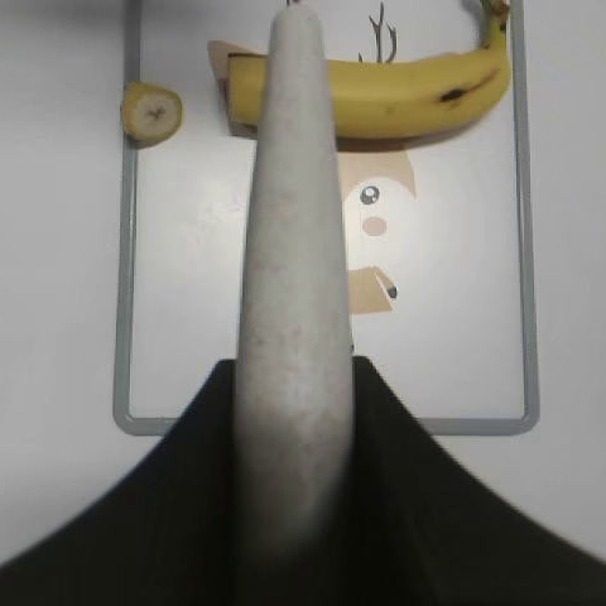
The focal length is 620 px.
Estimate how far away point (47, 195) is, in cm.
33.3
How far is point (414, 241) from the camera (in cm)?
34.2
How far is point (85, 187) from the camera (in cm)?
33.5
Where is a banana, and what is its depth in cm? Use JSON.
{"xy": [153, 107], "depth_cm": 31.5}
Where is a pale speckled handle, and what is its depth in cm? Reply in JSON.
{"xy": [293, 410], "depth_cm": 8.9}
